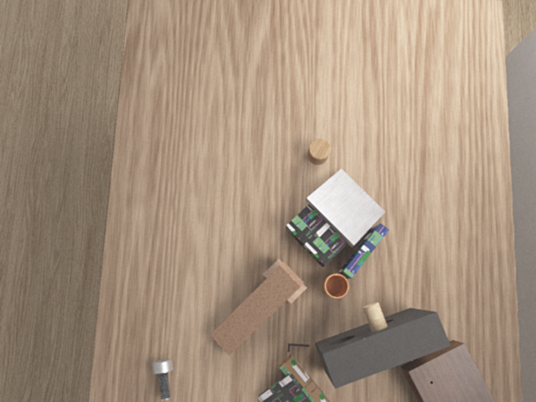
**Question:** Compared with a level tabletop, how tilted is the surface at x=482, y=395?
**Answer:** 0°

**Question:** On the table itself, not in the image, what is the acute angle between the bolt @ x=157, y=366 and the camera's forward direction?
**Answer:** 5°

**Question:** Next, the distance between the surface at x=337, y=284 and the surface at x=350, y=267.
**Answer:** 7.8 centimetres

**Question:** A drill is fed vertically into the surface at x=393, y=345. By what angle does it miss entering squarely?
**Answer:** 0°

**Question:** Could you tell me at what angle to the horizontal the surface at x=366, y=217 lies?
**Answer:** 31°

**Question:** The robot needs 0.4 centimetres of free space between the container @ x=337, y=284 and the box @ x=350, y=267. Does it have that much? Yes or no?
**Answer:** yes

